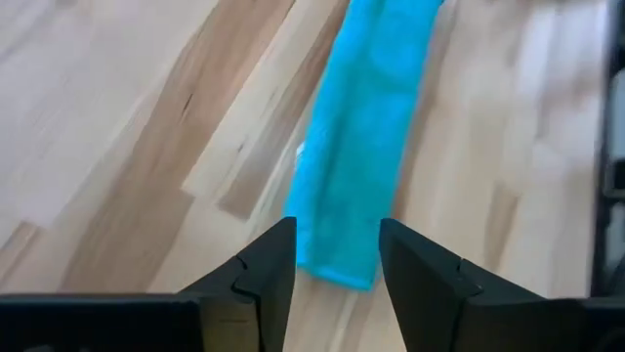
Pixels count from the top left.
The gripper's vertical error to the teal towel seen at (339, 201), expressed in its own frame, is 0.03 m down.
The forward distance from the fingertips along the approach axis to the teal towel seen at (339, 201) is 0.09 m.
